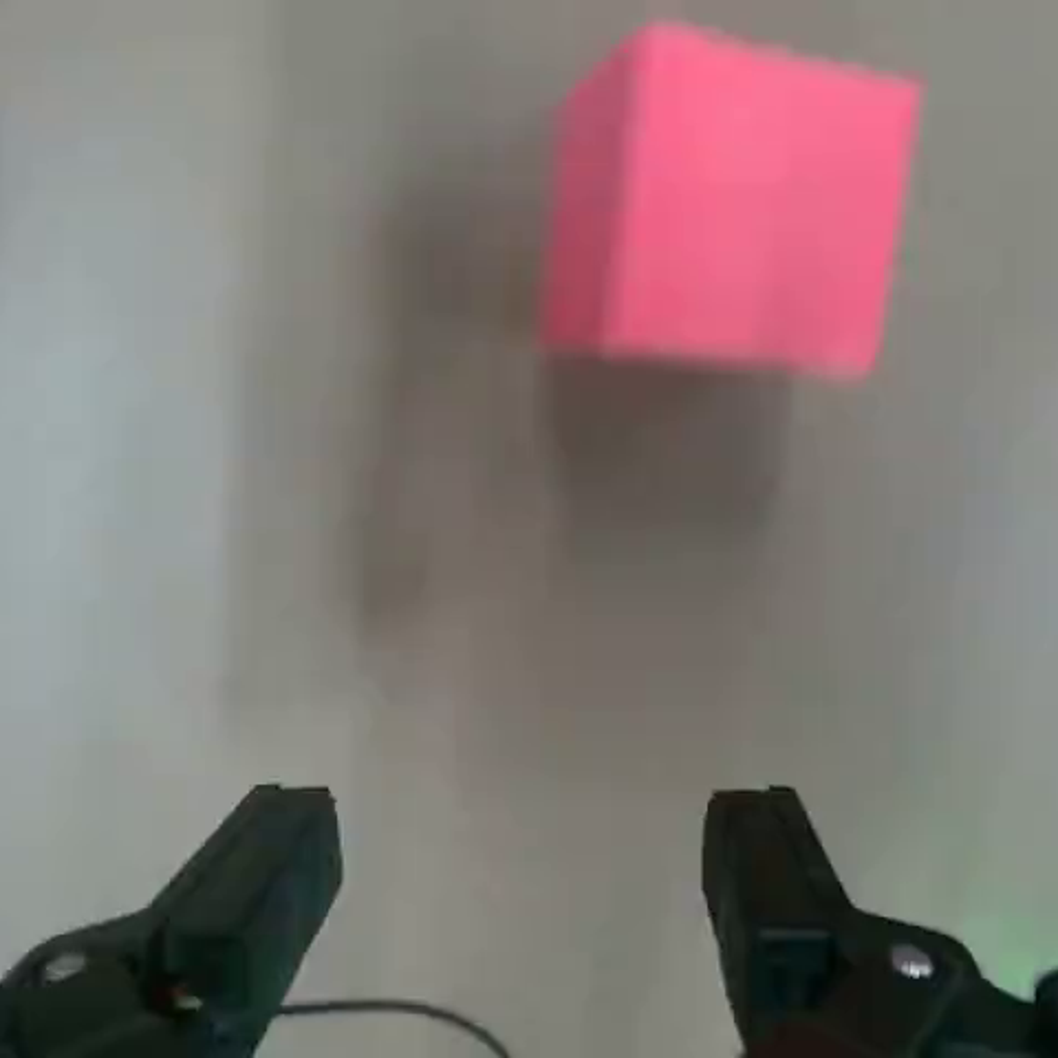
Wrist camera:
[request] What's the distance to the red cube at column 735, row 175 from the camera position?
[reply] Somewhere near 16.5cm.
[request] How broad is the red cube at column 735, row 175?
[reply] 8.0cm
